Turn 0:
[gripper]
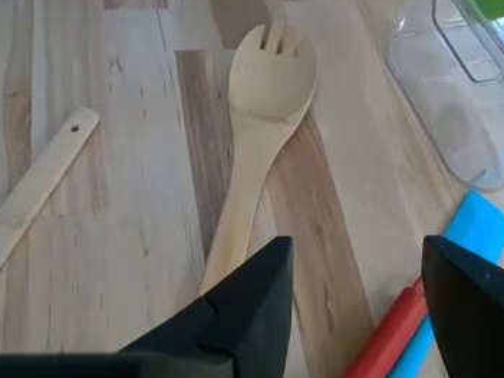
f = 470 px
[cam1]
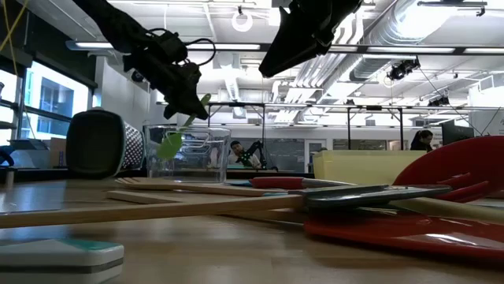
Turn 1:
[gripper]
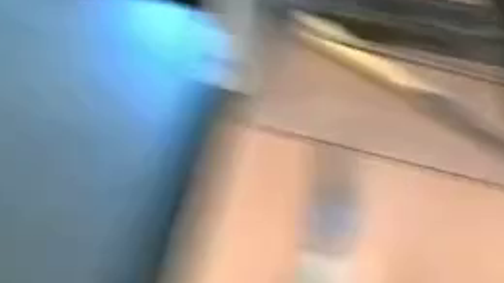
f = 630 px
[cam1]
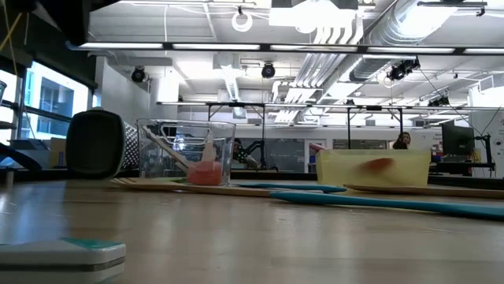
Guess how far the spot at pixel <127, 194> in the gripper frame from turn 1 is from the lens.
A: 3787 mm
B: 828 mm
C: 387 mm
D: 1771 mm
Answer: C
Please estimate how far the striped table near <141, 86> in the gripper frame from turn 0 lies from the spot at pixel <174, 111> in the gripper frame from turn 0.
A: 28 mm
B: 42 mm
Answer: A
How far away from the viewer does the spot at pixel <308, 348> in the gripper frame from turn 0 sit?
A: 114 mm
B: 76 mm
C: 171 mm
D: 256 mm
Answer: D
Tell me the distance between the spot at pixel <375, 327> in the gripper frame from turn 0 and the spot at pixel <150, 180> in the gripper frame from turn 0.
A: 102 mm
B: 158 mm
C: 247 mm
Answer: B
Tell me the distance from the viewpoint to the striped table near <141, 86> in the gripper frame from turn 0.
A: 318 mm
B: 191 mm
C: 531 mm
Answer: A
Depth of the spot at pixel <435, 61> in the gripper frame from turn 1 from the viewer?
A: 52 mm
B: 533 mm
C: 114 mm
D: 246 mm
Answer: B
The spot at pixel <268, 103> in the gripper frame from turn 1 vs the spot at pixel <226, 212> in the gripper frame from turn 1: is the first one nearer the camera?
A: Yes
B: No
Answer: B
